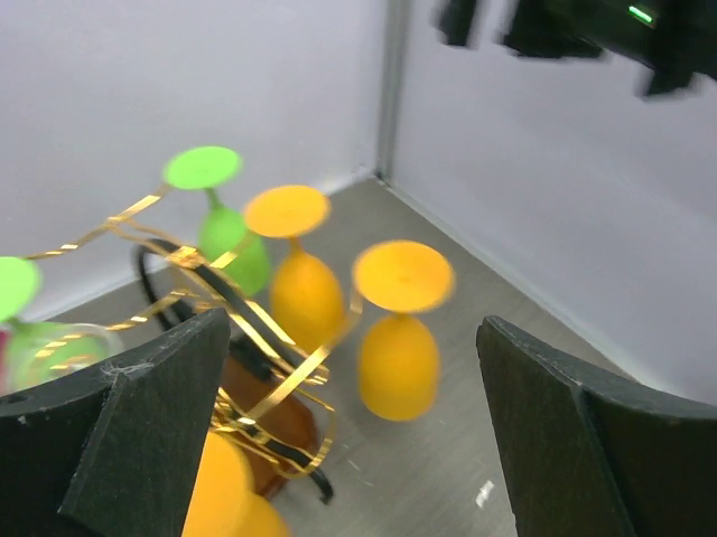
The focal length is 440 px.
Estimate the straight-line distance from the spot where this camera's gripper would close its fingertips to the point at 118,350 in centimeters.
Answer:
21.8

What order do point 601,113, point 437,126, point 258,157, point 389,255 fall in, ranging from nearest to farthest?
point 389,255 < point 601,113 < point 258,157 < point 437,126

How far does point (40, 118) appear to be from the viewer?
20.10 inches

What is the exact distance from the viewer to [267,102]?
0.684 m

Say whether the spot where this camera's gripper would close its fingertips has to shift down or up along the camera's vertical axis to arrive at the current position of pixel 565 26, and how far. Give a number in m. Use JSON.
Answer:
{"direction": "up", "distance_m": 0.179}

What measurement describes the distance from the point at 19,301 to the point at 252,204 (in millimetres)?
198

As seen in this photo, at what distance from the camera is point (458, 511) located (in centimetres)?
47.9

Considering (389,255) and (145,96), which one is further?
(145,96)

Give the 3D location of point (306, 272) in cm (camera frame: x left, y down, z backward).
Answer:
(5.2, 0.2, -43.4)

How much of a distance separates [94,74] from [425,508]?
63.1cm

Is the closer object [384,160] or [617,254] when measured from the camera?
[617,254]

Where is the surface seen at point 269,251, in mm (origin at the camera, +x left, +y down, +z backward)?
(151, -33, -743)

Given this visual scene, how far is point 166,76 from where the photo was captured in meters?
0.570

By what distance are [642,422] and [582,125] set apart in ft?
1.987

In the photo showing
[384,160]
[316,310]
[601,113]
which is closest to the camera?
[316,310]

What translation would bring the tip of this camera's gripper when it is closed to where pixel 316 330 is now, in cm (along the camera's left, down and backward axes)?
(4.2, 4.6, -30.9)

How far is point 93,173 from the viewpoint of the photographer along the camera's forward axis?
58.3 cm

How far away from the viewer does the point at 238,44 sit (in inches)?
23.72

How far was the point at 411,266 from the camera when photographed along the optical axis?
1.149 feet

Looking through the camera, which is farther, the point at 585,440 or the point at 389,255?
the point at 389,255

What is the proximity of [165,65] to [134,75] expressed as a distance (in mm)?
40

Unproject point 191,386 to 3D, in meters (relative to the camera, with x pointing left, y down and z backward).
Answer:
(0.045, 0.031, -0.117)

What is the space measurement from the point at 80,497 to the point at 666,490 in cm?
8.9

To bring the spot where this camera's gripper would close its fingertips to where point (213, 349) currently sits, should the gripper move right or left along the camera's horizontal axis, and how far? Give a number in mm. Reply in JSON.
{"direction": "left", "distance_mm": 42}

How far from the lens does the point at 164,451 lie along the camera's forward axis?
10.1cm

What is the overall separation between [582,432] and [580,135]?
59.7cm

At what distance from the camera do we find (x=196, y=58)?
579 mm
